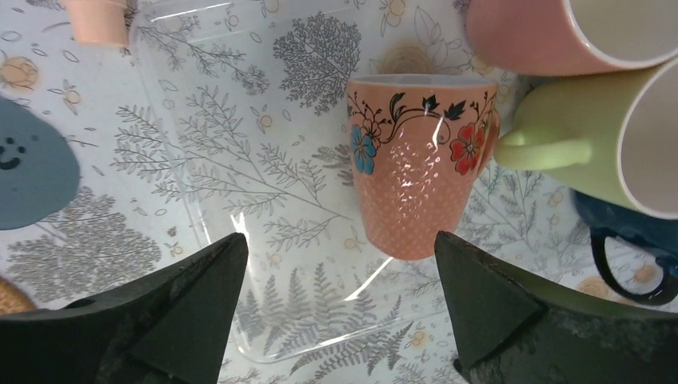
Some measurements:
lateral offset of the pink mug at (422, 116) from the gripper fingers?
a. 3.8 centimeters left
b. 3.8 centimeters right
b

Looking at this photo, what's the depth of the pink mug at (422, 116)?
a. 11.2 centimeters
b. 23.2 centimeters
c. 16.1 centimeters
c

